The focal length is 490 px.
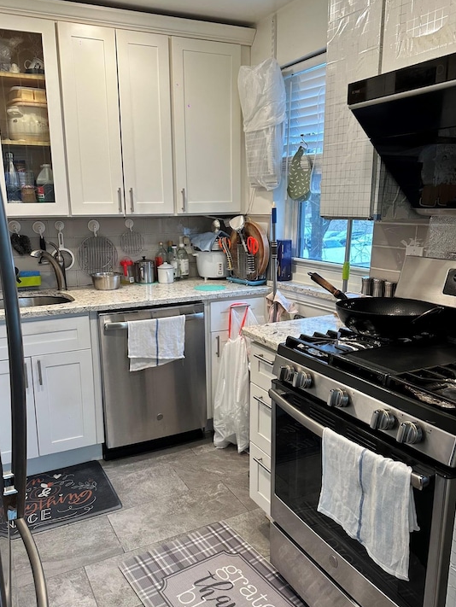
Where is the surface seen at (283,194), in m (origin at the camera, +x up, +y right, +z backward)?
(0.69, 0.35, -3.11)

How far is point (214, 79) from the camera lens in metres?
3.11

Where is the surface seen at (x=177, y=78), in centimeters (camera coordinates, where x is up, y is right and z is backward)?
(136, -31, -298)

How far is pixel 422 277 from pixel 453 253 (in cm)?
15

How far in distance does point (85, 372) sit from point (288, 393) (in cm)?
135

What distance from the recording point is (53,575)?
192 cm

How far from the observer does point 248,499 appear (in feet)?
7.94

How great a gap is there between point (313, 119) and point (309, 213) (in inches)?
20.9

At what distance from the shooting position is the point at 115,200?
9.59ft

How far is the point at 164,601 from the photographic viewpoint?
5.88ft

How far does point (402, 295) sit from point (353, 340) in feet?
1.22

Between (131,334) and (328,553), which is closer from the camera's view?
(328,553)

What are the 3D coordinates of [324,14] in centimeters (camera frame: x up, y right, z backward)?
(150, 50, -261)

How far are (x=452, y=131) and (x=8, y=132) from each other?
86.7 inches

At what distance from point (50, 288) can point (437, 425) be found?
2.50 meters

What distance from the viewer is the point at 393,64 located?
1782mm

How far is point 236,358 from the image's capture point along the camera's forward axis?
9.14 ft

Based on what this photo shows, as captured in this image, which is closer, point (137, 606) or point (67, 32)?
point (137, 606)

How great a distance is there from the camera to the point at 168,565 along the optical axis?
197cm

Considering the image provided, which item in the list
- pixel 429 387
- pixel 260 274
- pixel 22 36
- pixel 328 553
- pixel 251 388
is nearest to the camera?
pixel 429 387

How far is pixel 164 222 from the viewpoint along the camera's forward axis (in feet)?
11.0

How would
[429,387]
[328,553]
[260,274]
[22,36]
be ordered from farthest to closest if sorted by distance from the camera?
[260,274]
[22,36]
[328,553]
[429,387]

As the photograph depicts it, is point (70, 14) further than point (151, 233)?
No
